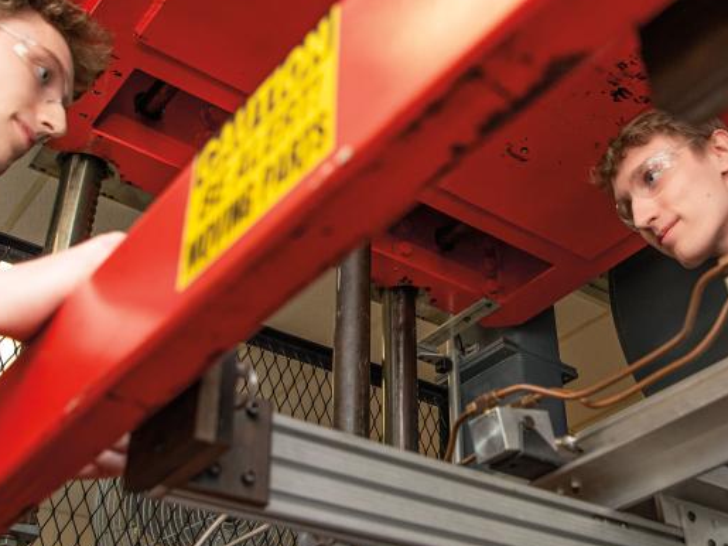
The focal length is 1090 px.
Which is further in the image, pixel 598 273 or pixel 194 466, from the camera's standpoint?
pixel 598 273

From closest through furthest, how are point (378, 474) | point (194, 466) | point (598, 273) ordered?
point (194, 466)
point (378, 474)
point (598, 273)

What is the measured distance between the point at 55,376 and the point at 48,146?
1155 millimetres

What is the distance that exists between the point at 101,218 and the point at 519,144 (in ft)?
5.87

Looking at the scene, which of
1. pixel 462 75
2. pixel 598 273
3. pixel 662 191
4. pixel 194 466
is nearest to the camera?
pixel 462 75

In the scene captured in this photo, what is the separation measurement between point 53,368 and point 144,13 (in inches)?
36.6

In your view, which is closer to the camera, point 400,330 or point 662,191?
point 662,191

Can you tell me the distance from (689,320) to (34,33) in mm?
895

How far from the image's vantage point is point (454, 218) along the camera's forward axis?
205 cm

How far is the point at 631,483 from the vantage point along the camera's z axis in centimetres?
133

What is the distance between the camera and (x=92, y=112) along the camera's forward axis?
1.84m

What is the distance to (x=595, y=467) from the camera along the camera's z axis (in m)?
1.35

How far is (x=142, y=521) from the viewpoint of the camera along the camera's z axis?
2010mm

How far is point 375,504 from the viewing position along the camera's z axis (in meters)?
1.12

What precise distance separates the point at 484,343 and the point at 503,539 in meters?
1.00

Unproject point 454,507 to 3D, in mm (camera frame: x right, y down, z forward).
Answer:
(98, 253, 1181)

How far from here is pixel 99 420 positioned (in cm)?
87

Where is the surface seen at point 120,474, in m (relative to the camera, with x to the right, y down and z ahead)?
(-0.24, 0.20, 1.12)

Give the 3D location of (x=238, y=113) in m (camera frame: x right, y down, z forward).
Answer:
(-0.09, -0.12, 0.81)

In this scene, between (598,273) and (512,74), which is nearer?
(512,74)

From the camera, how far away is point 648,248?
6.95 ft

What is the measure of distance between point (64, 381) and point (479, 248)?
53.0 inches

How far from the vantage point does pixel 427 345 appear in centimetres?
223
